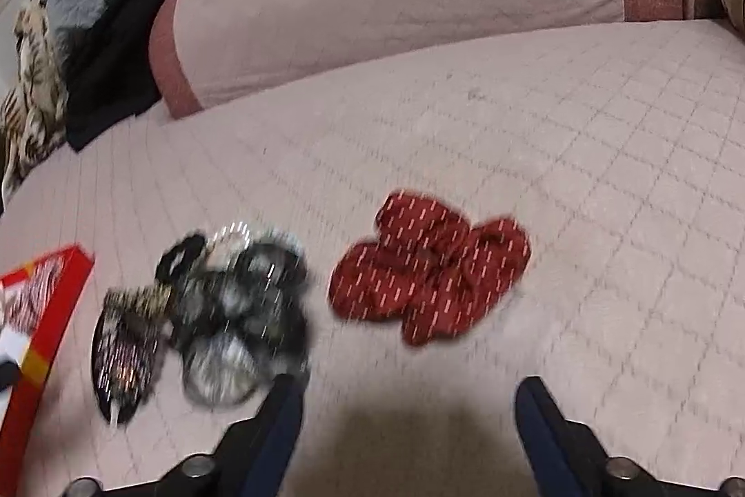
Question: Can I get the width of the red scrunchie? Tell me briefly.
Answer: roughly 0.077 m

Question: Tell me the distance from the camera to the red scrunchie. Tell me briefly.
Answer: I'd estimate 0.207 m.

